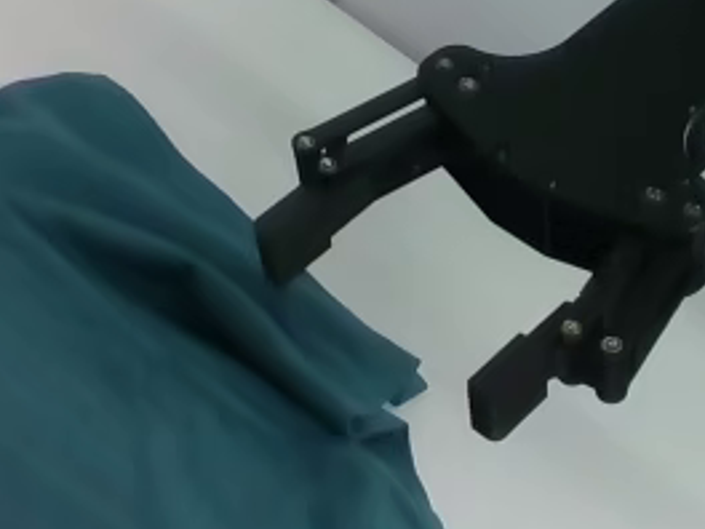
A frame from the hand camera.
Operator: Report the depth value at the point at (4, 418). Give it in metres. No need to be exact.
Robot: Approximately 0.47 metres.
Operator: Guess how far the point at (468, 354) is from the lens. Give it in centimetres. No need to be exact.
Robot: Approximately 64 centimetres.
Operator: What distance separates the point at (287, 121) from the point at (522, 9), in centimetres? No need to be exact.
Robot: Approximately 17 centimetres.
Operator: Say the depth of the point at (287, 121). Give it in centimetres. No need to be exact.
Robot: Approximately 72 centimetres.
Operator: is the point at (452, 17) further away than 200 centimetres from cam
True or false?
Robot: False.
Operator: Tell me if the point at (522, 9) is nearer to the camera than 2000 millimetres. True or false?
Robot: True.
